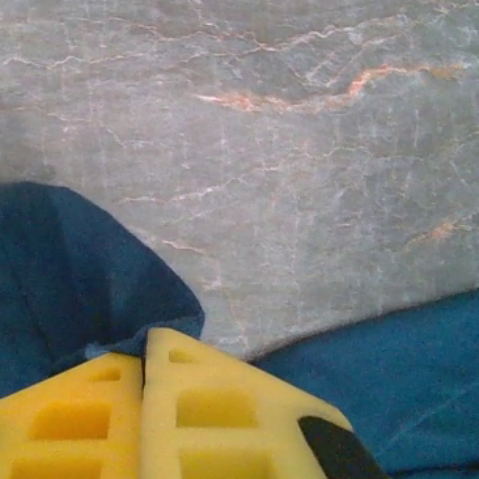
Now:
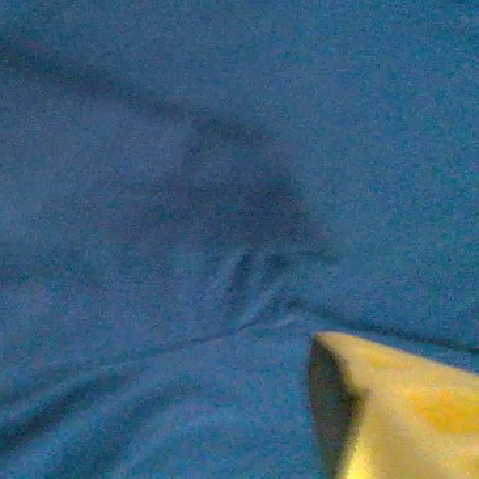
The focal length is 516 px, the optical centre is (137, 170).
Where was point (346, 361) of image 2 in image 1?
on the gripper
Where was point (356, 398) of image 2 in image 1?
on the gripper
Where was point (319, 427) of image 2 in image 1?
on the gripper
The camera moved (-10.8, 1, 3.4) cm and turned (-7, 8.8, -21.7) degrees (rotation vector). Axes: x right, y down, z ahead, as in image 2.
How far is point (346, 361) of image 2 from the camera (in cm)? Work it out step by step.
Same point in image 1: it moves with the camera, so can't triangulate
Depth: about 7.6 cm
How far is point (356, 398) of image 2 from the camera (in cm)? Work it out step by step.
Same point in image 1: it moves with the camera, so can't triangulate
Depth: about 7.0 cm
